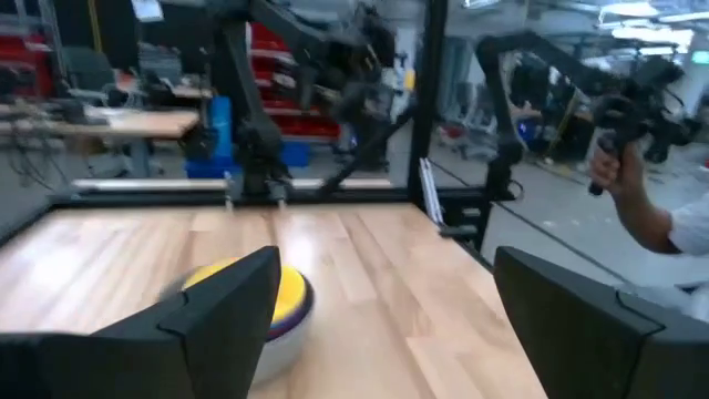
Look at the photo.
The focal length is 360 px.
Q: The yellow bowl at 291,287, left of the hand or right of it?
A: left
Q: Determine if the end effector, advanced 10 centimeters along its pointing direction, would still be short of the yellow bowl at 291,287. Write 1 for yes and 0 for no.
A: 1
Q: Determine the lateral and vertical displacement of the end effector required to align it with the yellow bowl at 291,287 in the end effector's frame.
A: left by 8.1 centimeters, then down by 16.1 centimeters
